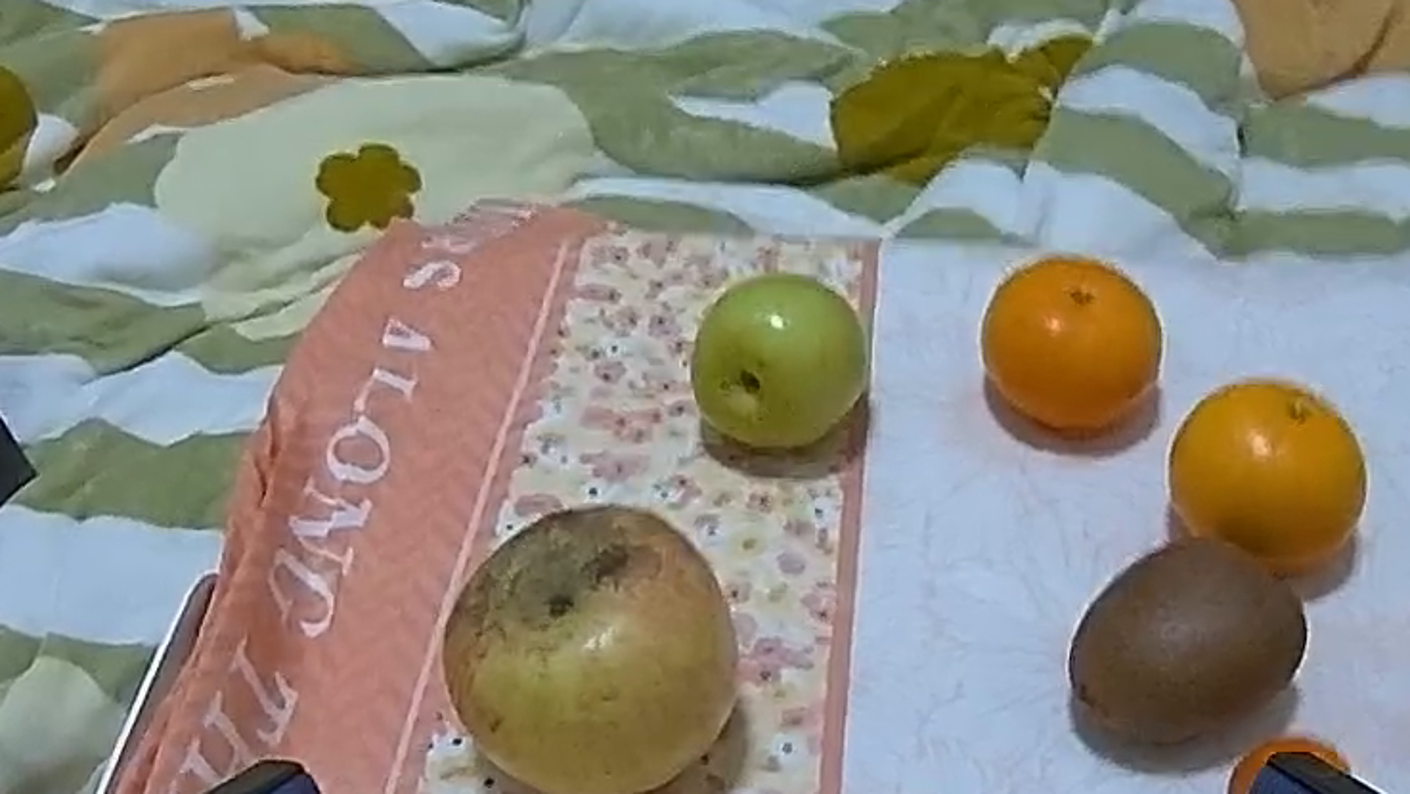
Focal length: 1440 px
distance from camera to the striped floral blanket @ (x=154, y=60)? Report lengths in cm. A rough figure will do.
95 cm
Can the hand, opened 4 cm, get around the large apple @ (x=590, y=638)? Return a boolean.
False
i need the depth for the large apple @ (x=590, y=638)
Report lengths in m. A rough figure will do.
0.32 m
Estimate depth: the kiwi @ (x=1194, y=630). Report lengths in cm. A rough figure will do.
35 cm
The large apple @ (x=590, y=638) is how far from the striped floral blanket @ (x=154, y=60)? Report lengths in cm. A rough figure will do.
82 cm
